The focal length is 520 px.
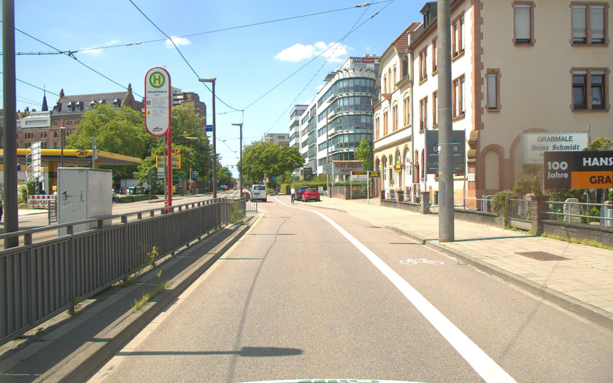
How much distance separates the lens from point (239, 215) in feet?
74.3

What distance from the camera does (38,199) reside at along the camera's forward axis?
40.6 m

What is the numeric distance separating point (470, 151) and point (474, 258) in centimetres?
1736

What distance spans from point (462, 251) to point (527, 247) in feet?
4.87

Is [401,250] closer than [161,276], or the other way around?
[161,276]

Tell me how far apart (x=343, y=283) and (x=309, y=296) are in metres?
1.11

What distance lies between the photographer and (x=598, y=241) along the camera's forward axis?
11.3 meters

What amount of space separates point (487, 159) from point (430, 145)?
313 cm

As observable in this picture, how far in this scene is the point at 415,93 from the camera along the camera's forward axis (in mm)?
38461

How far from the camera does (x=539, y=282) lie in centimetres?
785

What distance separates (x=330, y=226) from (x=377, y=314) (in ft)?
44.0

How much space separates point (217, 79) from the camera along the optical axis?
1668cm

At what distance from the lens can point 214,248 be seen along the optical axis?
11.5 metres

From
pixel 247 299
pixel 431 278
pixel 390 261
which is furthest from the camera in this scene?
pixel 390 261

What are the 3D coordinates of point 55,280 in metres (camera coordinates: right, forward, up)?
(-2.49, 5.02, -0.85)

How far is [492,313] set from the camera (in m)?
6.38

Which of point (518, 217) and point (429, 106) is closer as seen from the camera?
point (518, 217)

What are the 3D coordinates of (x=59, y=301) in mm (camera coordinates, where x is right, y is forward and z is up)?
(-2534, 5178, -1079)

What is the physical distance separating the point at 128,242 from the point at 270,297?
2.16 meters

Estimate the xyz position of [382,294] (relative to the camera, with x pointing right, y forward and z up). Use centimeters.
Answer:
(101, 735, -144)

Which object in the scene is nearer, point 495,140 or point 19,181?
point 19,181

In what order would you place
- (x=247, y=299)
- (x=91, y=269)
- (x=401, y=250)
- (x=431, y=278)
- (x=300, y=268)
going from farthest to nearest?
(x=401, y=250)
(x=300, y=268)
(x=431, y=278)
(x=247, y=299)
(x=91, y=269)

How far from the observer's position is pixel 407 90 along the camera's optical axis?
133 ft
